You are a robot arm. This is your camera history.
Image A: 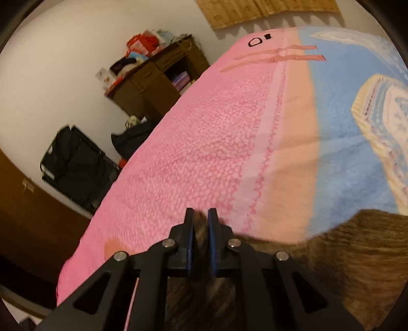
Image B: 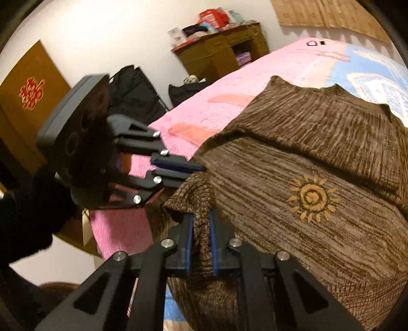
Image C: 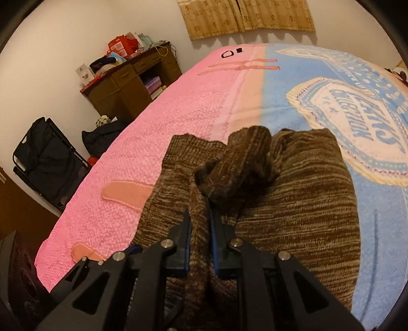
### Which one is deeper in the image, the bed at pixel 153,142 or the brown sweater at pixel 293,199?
the bed

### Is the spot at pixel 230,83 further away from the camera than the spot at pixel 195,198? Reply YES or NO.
YES

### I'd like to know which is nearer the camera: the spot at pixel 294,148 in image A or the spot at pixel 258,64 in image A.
the spot at pixel 294,148 in image A

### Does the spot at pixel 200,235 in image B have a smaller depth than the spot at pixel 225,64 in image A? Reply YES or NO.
YES

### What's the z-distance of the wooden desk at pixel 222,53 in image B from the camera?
~1199 mm

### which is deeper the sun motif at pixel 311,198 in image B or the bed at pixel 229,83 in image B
the bed

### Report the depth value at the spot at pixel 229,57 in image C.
~555 mm

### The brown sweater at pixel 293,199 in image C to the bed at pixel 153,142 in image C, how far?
~229 mm

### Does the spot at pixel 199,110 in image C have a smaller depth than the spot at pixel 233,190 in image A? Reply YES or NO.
NO

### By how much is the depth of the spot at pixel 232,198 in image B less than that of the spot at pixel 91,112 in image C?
1168 mm

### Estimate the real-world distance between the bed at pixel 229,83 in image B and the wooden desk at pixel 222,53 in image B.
~1303 mm

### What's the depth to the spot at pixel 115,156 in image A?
~1512 mm

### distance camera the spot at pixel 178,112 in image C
~304 mm

